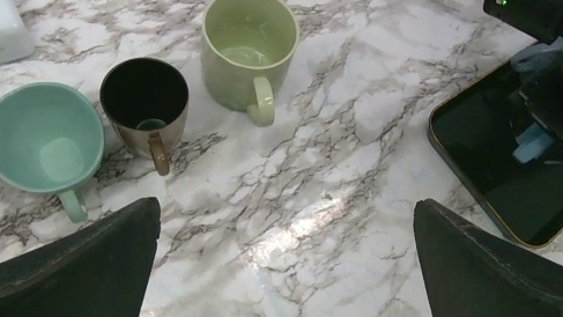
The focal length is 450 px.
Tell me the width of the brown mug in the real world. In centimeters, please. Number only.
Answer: 6.7
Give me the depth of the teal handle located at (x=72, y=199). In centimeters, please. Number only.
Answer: 34.4
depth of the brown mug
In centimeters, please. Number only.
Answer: 39.8
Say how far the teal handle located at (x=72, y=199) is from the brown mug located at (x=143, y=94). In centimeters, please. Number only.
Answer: 10.8
